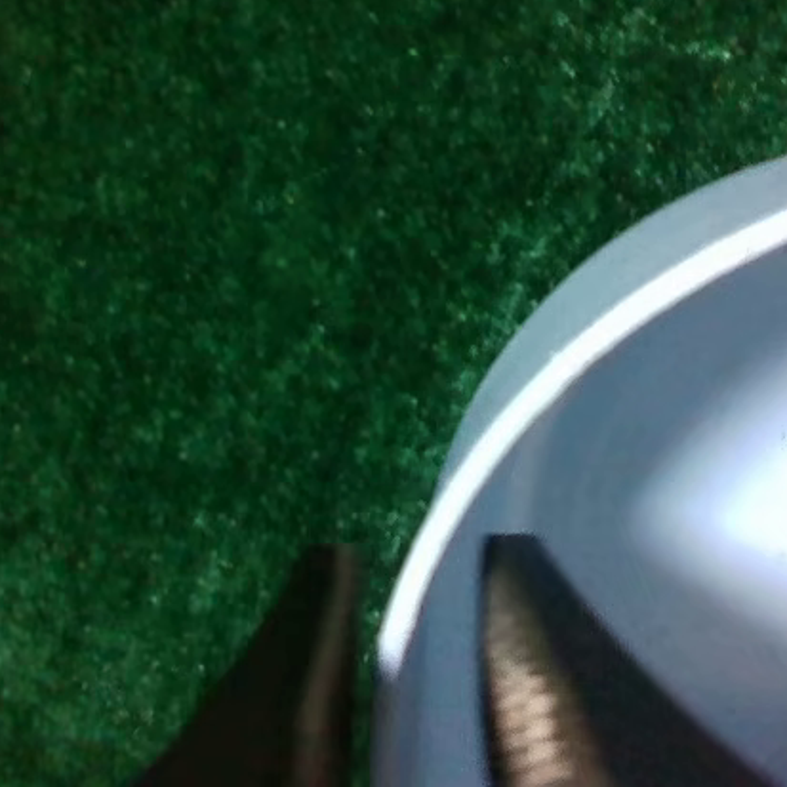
Straight-line range from the fingertips to the bowl at [751, 446]: 5.0 cm.
